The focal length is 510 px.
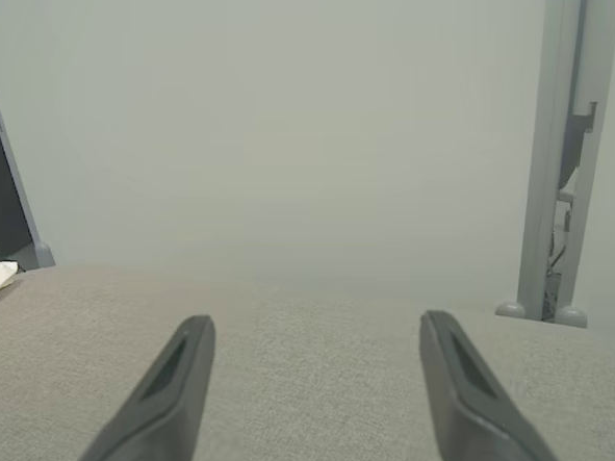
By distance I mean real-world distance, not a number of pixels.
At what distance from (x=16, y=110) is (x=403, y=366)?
95.4 centimetres

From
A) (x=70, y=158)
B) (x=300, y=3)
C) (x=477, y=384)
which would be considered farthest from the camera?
(x=70, y=158)

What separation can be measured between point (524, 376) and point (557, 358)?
0.038 m

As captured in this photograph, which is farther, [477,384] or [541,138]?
[541,138]

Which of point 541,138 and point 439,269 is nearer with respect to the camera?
point 541,138

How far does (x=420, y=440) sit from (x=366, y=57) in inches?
20.64

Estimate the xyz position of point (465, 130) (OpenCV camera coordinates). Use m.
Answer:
(0.196, -0.124, 0.654)

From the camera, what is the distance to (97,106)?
0.906 metres

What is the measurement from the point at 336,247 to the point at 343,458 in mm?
532

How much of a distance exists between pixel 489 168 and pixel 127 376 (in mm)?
498

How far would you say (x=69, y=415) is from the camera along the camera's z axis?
1.050ft

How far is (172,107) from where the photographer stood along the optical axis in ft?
2.747

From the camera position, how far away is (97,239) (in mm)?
1027

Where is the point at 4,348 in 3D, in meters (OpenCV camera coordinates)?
(-0.251, 0.097, 0.417)

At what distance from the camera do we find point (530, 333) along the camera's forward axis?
0.389 meters

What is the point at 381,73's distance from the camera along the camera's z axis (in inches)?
26.65

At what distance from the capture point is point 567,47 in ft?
1.921

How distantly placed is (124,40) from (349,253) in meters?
0.482

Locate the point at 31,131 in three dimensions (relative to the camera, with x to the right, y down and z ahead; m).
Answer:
(-0.526, -0.187, 1.000)

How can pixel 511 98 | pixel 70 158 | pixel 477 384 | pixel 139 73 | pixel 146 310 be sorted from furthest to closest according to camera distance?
pixel 70 158 → pixel 139 73 → pixel 511 98 → pixel 146 310 → pixel 477 384

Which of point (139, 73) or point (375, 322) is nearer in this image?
point (375, 322)

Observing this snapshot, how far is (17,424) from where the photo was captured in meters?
0.317

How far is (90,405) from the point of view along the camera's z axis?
329 millimetres
